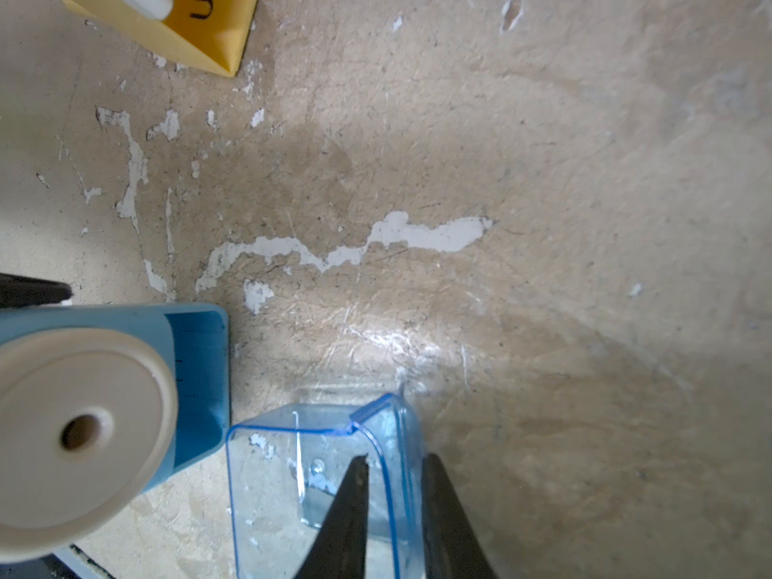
Query: In the image from the wrist camera, what shift lines the gripper up on the tray at (282, 501)? Answer in m. Reply in plain English.
Result: 0.045 m to the left and 0.042 m down, then it's aligned.
Query: How much does the wrist need to advance for the fingertips to be even with the tray at (282, 501)? Answer in m. Reply in plain English.
Result: 0.018 m along the approach axis.
